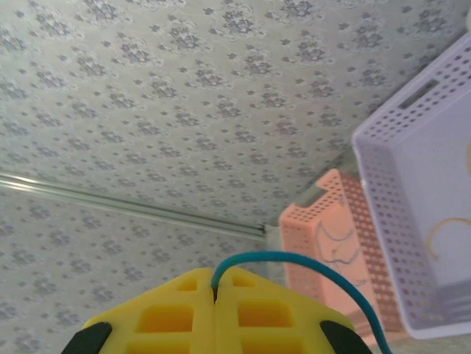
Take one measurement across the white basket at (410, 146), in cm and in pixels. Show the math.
True span: about 36.3 cm
Edge pixels: (419, 74), (419, 337)
Apparent span = 337 - 74 = 263 px
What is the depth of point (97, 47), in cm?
54.5
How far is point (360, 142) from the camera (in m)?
0.60
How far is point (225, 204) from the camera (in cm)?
95.3
